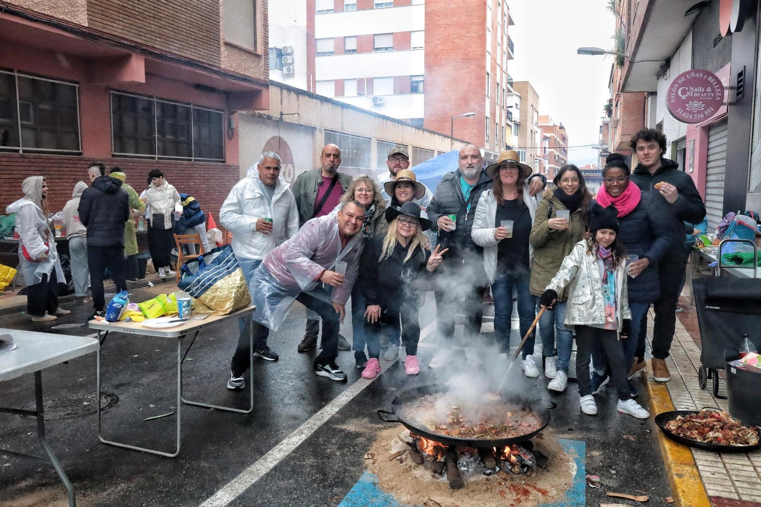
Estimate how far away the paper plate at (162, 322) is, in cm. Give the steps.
Opposite edges: (142, 322), (188, 319)
Actual size ≈ 31.1 cm
Apparent size = √((188 - 142)² + (322 - 319)²) = 46 px
Focal length ≈ 570 px
Depth = focal length × actual size / apparent size = 570 × 31.1 / 46 = 385.4 cm
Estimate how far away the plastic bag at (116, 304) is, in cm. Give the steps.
Opposite edges: (125, 290), (108, 321)
Actual size ≈ 23.9 cm
Apparent size = √((125 - 108)² + (321 - 290)²) = 35 px
Depth = focal length × actual size / apparent size = 570 × 23.9 / 35 = 389.2 cm
